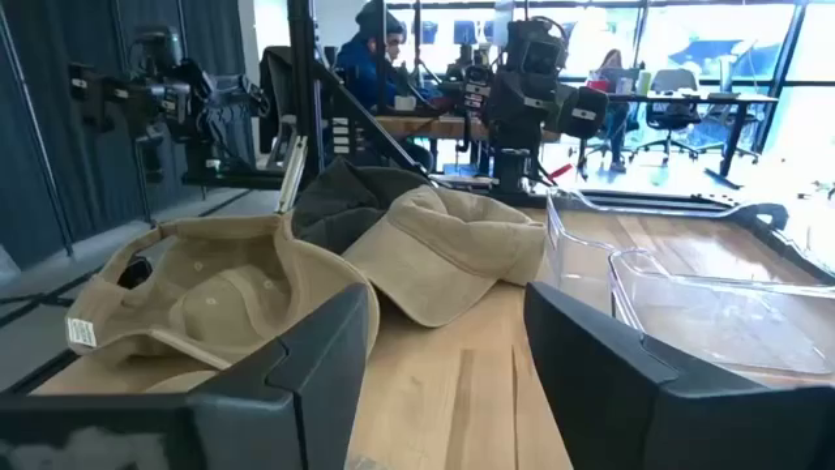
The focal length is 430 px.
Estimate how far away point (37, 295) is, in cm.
223.8
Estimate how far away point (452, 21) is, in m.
3.279
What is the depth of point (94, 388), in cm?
33.3
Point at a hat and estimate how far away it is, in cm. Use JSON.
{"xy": [450, 242], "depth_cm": 46.8}
